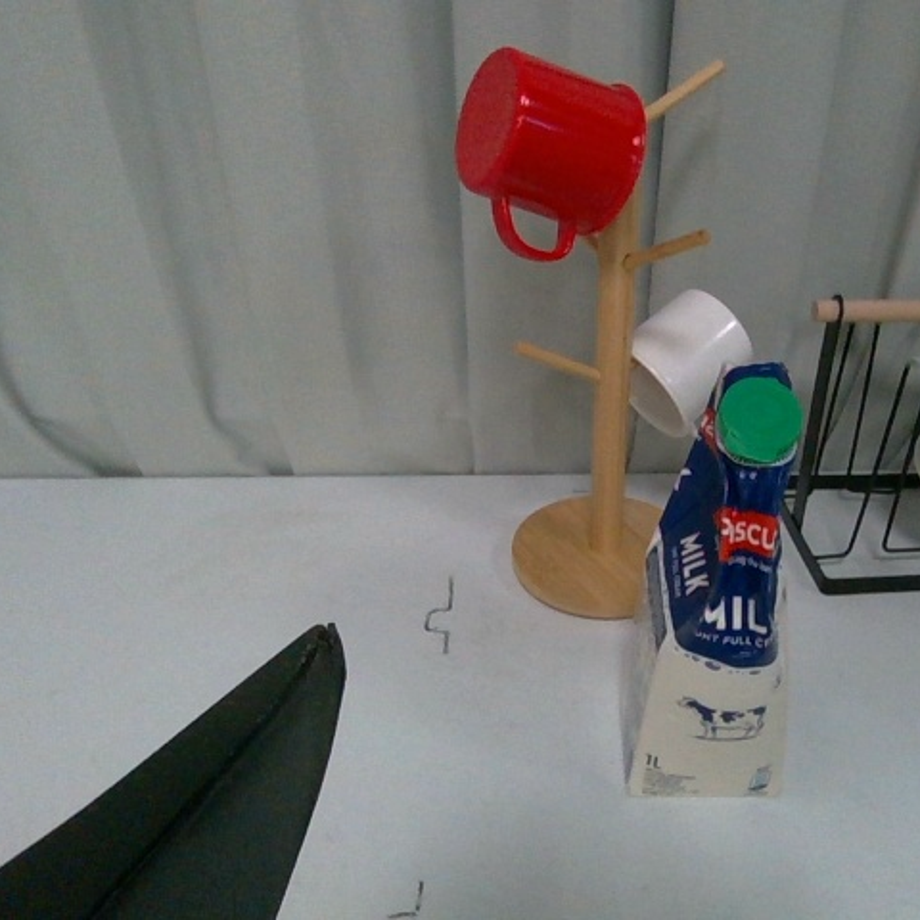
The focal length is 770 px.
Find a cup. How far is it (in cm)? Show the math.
Location: (549, 142)
Endpoints: (514, 251), (572, 73)
Span in the image = sqrt((572 - 514)**2 + (251 - 73)**2) = 187 px
Physical span ~ 8.2 cm
Distance = focal length * physical span / span in the image = 770 * 8.2 / 187 = 33.8 cm
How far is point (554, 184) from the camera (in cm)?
34.9
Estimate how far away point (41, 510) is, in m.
0.576
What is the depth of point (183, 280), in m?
0.498
